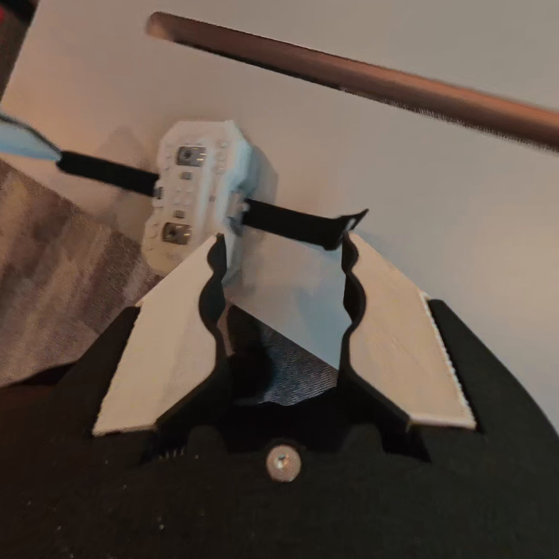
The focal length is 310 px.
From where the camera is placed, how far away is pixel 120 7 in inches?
10.41

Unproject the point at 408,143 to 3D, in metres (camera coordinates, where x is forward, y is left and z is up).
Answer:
(0.177, -0.077, 0.082)

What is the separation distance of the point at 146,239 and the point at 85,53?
217mm

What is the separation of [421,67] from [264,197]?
0.123m

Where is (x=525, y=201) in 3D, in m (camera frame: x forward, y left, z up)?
(0.156, -0.129, 0.042)

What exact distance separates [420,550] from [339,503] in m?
0.012

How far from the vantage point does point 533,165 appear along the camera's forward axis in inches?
6.11

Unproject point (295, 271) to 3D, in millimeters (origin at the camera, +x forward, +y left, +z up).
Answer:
(200, -11, 6)

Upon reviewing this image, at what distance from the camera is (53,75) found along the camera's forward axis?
0.291m

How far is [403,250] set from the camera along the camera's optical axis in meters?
0.177

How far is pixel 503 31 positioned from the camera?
0.161 metres

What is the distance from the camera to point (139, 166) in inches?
9.82

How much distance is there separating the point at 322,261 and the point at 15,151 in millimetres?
222

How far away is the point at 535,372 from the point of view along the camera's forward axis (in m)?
0.154

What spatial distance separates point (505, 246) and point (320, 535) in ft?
0.559

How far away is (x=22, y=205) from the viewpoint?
1445 millimetres

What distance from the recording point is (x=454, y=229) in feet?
0.551
